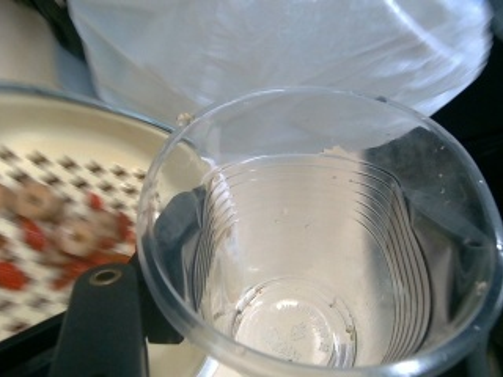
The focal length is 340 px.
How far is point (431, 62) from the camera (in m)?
0.175
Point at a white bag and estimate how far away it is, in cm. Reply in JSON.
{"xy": [275, 47], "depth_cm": 15.6}
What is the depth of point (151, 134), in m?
0.180
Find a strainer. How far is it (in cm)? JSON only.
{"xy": [16, 236], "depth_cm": 14.9}
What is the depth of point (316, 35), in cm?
14.7
